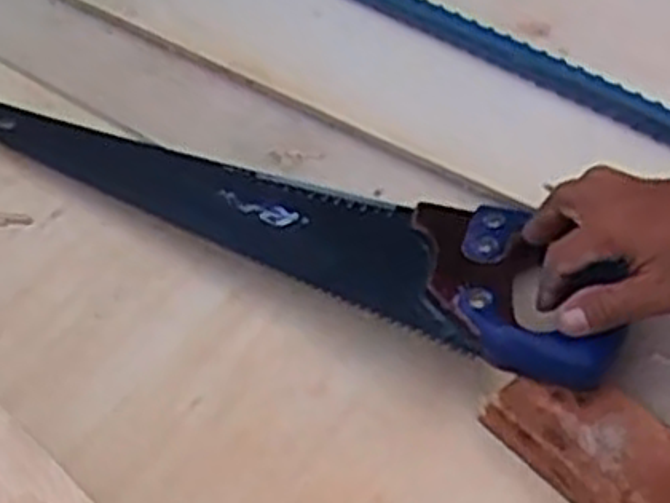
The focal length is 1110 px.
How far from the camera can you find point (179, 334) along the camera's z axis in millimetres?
733

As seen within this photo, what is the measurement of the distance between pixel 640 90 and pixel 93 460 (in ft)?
1.524

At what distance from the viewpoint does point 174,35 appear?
0.876 metres

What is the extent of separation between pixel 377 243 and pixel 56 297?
0.221 metres

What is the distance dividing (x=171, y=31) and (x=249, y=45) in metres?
0.063

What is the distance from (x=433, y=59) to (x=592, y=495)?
390 millimetres

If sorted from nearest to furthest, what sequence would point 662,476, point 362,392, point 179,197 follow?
point 662,476, point 362,392, point 179,197

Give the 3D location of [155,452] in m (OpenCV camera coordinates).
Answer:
(-0.108, 0.121, 0.671)

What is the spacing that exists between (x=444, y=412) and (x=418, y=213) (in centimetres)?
14.8

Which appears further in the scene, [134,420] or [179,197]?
[179,197]

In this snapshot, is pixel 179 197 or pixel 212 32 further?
pixel 212 32

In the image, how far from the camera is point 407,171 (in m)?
0.801

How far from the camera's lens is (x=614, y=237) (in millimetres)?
612

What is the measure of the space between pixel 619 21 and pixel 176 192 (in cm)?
37.2

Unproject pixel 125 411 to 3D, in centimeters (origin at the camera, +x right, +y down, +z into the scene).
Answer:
(-13.1, 9.9, 69.4)

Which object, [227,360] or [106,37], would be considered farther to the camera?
[106,37]

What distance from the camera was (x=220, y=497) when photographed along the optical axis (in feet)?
2.122

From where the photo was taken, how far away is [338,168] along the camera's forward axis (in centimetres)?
80.4

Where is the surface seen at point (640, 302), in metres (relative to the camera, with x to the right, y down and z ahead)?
(0.166, 0.028, 0.597)

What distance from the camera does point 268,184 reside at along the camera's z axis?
79.2 cm

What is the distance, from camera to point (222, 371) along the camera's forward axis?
71.0 centimetres

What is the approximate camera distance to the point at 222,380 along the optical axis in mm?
705

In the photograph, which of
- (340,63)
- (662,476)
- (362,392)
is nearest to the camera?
(662,476)
